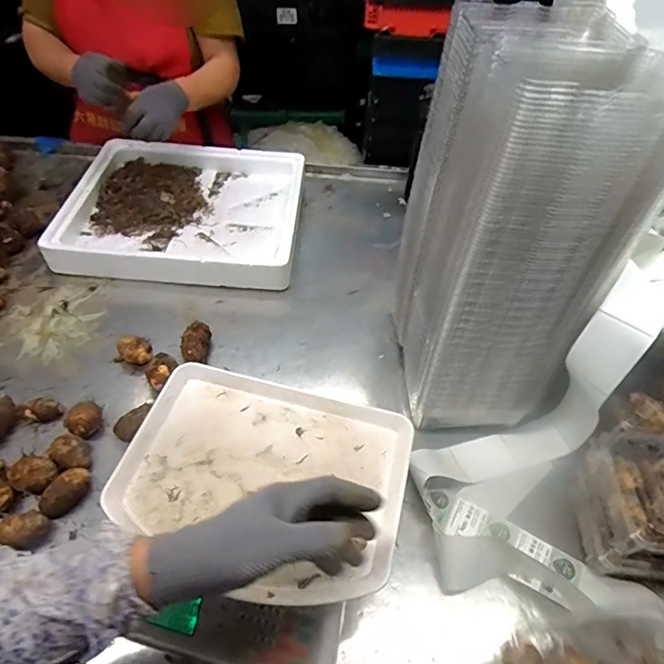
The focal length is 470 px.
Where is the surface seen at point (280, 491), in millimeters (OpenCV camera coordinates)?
(-38, 119, 343)

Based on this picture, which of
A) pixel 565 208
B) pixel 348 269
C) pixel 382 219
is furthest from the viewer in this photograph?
pixel 382 219

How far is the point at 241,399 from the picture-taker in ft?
1.860

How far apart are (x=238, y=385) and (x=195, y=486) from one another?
0.439ft

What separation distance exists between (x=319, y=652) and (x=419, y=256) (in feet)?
1.573

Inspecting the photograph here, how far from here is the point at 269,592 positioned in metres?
0.420

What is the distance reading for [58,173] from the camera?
1229 mm

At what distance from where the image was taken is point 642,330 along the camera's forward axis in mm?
501

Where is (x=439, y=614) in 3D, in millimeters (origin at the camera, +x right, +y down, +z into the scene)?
(124, 327, 529)

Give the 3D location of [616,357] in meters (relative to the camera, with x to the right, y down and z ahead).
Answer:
(0.311, 0.028, 0.519)

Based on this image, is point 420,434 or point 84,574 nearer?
point 84,574

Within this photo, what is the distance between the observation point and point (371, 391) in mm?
739

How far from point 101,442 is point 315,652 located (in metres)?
0.404

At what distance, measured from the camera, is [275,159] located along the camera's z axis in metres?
1.125

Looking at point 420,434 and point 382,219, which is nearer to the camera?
point 420,434

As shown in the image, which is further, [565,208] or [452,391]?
[452,391]

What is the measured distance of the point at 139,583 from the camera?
308 mm

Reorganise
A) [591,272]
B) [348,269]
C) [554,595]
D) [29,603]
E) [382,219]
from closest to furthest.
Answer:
[29,603] < [591,272] < [554,595] < [348,269] < [382,219]

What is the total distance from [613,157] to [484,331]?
0.689 ft

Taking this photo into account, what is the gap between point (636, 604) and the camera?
0.508 metres

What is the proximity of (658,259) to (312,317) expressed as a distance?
21.26 inches

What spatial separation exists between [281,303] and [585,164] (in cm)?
56.0

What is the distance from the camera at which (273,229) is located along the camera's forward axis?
980 mm
